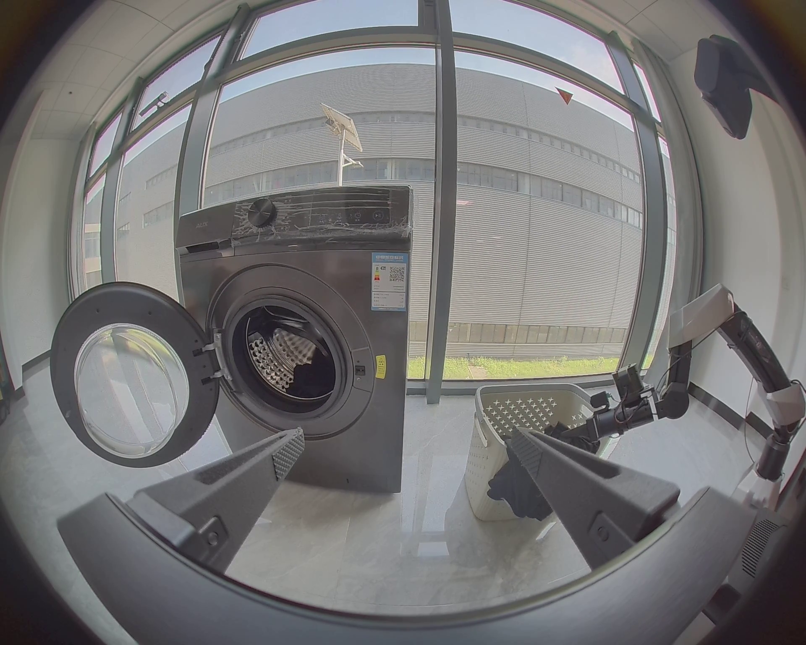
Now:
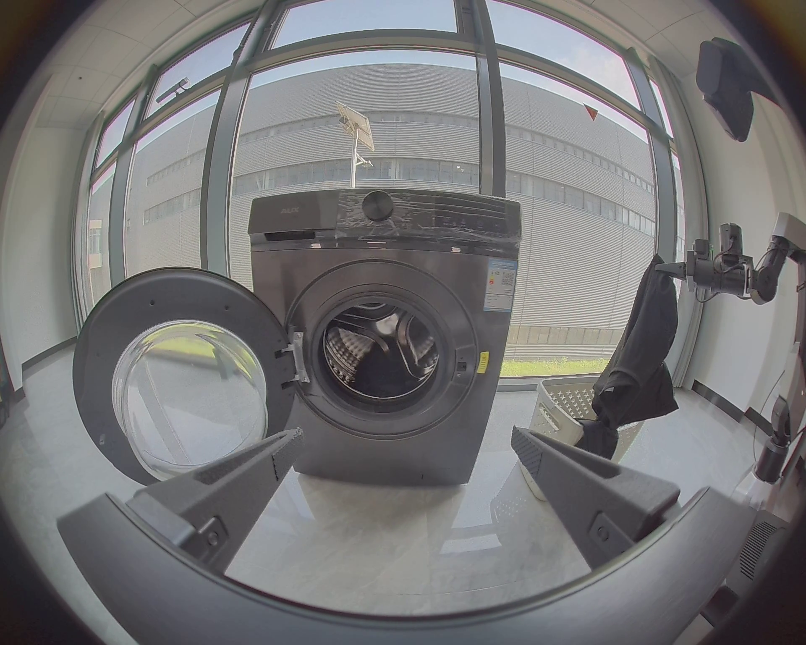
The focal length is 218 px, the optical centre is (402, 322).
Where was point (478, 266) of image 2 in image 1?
[362, 263]
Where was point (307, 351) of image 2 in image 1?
[226, 350]
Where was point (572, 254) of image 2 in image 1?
[542, 248]
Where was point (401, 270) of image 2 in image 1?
[287, 272]
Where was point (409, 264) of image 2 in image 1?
[293, 266]
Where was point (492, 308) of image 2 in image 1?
[381, 307]
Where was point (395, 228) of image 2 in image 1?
[276, 232]
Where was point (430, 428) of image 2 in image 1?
[342, 431]
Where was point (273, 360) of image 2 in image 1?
[191, 358]
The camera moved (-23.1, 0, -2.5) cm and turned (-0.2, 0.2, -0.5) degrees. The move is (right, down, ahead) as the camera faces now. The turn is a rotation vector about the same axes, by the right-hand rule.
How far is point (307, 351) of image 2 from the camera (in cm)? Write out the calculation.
In image 1: (226, 350)
Lens distortion: too large to triangulate
Depth ≈ 48.5 cm
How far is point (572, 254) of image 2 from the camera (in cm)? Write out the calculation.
In image 1: (542, 248)
Lens distortion: too large to triangulate
Depth ≈ 101.7 cm
